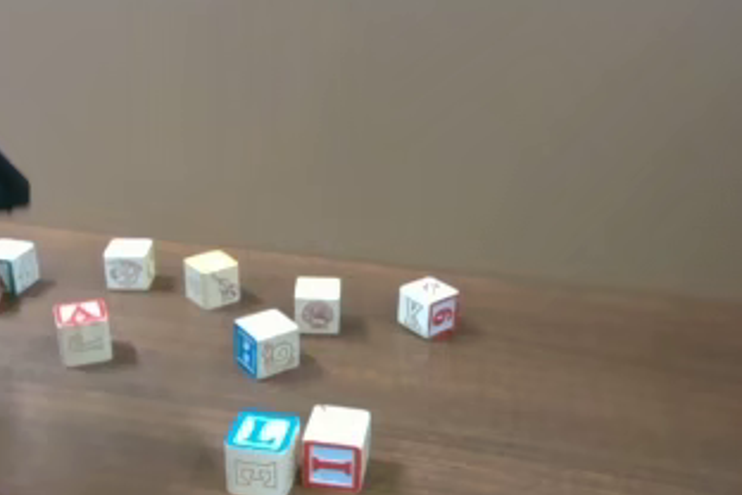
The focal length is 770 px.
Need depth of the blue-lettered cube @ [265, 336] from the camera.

About 18.4 in from the camera.

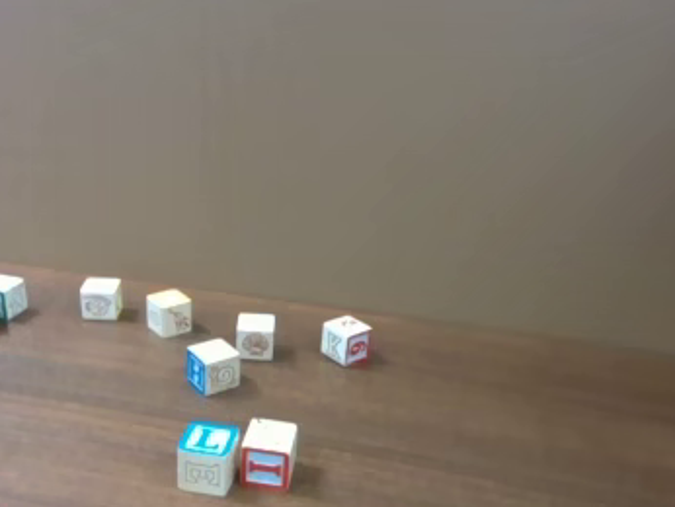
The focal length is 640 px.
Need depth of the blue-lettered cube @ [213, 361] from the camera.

About 18.3 in from the camera.

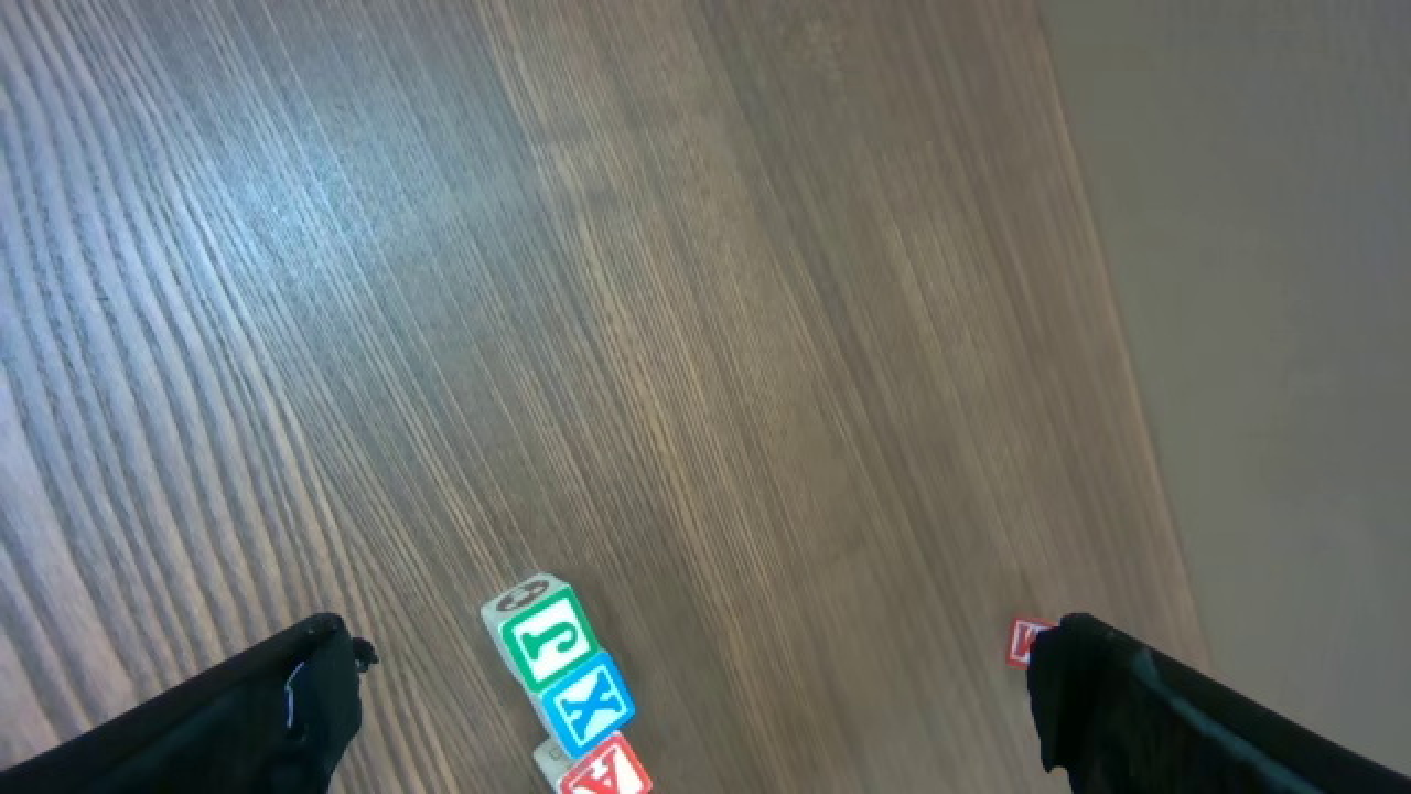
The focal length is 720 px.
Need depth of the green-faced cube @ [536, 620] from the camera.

About 10.1 in from the camera.

